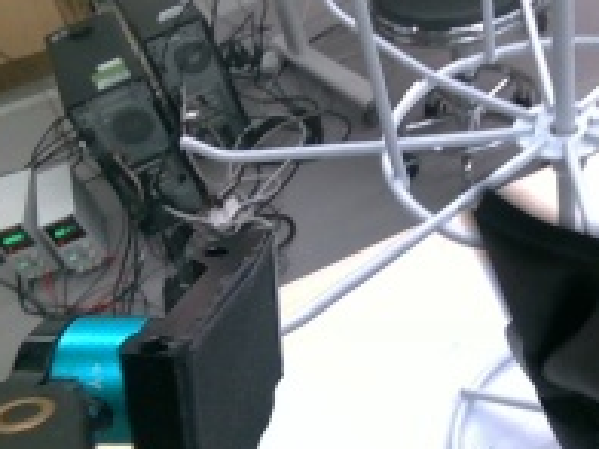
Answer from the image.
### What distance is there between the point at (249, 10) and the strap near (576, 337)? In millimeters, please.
Somewhere around 2277 millimeters.

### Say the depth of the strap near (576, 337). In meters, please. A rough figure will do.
Somewhere near 0.13 meters.

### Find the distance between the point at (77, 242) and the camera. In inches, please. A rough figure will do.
It's roughly 60 inches from the lens.

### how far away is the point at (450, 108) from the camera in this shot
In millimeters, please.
Around 1443 millimeters.

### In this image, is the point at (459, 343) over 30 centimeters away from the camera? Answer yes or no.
yes

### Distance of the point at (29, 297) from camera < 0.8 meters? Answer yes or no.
no

